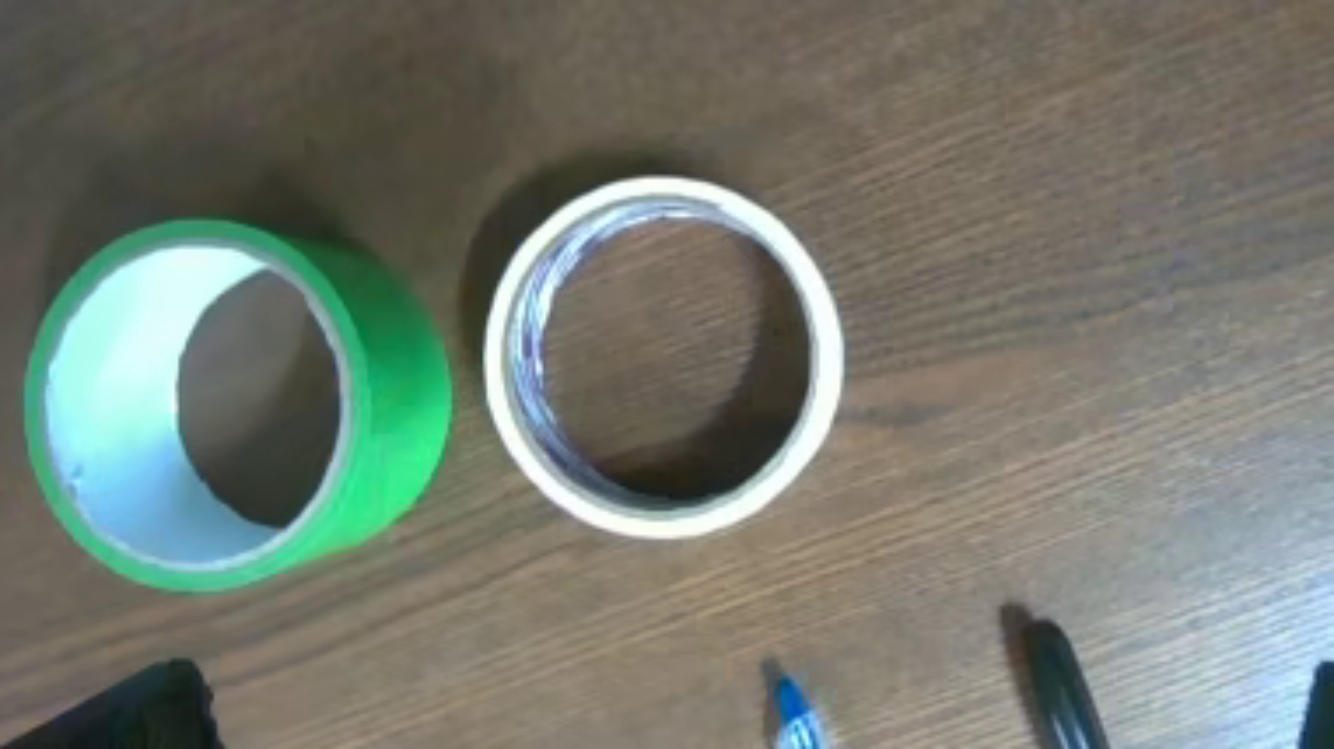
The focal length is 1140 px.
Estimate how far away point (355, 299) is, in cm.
27.9
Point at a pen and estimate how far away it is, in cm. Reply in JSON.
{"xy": [1055, 677], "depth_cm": 28.9}
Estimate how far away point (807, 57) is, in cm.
31.1
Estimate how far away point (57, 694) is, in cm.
32.5
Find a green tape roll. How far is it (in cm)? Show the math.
Position in the image: (138, 505)
Edges: (238, 225), (238, 586)
Size in the image = 586 − 225 = 361 px
Real size ≈ 8.6 cm
Depth = focal length × real size ÷ size in the image = 1140 × 8.6 ÷ 361 = 27.2 cm
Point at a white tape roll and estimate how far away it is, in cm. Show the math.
Position in the image: (645, 201)
Edges: (536, 483), (789, 231)
Size in the image = √((789 − 536)² + (483 − 231)²) = 357 px
Real size ≈ 9.0 cm
Depth = focal length × real size ÷ size in the image = 1140 × 9.0 ÷ 357 = 28.7 cm
